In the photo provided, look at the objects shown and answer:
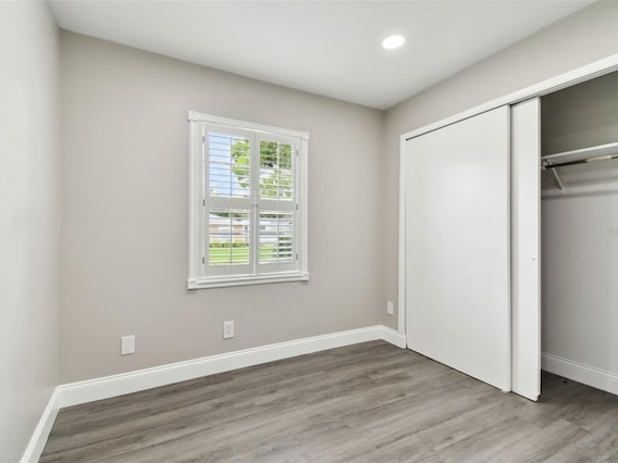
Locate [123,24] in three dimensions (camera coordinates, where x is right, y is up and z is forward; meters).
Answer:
(-1.23, 1.38, 2.10)

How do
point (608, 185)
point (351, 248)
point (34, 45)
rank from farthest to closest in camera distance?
point (351, 248) > point (608, 185) > point (34, 45)

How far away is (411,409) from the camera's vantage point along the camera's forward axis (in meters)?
2.19

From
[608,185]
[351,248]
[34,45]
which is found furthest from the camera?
[351,248]

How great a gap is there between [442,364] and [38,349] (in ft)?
9.80

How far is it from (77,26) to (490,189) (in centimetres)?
317

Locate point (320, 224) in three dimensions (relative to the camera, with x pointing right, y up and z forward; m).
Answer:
(0.11, 0.07, 3.23)

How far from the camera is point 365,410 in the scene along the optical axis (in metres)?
2.16

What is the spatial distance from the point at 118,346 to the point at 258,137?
6.56 feet

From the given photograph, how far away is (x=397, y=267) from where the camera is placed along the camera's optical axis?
135 inches

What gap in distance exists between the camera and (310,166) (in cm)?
316

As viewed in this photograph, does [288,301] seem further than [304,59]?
Yes

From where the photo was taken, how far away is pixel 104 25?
6.89 feet

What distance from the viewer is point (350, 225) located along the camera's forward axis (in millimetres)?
3430

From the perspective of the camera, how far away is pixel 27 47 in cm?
151

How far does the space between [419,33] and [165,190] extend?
85.4 inches

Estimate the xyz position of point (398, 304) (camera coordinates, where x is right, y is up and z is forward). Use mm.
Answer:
(943, -773, 3411)

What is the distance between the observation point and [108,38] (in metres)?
2.24

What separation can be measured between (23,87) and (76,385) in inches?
74.4

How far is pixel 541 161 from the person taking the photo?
256 centimetres

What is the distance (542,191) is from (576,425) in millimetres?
1800

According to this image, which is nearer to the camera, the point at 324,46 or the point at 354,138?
the point at 324,46

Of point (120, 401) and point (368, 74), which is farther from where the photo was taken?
point (368, 74)
